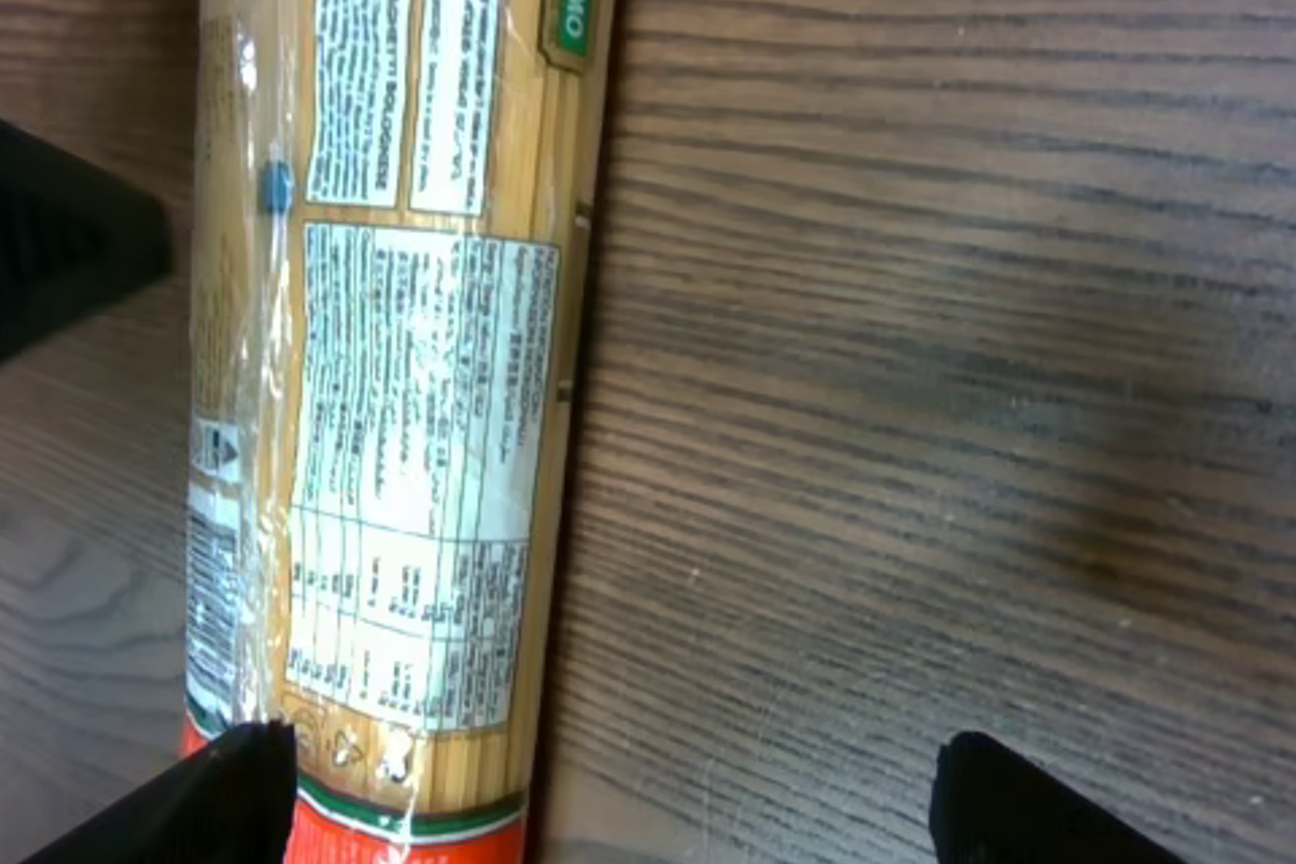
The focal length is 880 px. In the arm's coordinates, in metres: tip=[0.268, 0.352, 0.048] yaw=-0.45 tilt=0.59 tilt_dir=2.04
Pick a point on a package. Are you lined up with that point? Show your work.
Package: at (400, 82)
Going straight down, the gripper lands at: (779, 639)
Gap right in the picture ≈ -0.051 m
Gap up in the picture ≈ 0.087 m
Picture right, in the arm's axes = (cos(yaw), sin(yaw)) = (cos(-0.45), sin(-0.45)) = (0.900, -0.435)
Picture up, in the arm's axes = (-sin(yaw), cos(yaw)) = (0.435, 0.900)
Move = gap right * picture right + gap up * picture up = -0.051 * (0.900, -0.435) + 0.087 * (0.435, 0.900) = (-0.008, 0.100) m
Target = tip + move = (0.268, 0.352) + (-0.008, 0.100) = (0.260, 0.452) m
Length of the move = sqrt((-0.008)^2 + 0.100^2) = 0.100 m
Lined up (within 0.02 m)? 0.100 >= 0.02, so no
